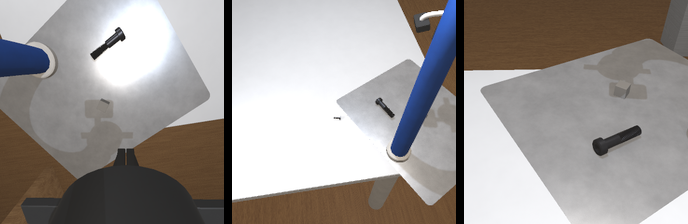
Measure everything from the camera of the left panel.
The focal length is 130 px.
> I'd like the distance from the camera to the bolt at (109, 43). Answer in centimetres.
32.4 cm.
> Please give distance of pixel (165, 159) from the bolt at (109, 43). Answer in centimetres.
124.2 cm.
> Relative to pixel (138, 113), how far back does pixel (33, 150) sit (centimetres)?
93.6 cm.
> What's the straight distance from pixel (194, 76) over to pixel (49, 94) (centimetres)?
42.7 cm.
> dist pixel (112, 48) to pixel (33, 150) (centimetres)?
135.8 cm.
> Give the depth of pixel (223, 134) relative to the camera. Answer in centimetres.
110.9 cm.
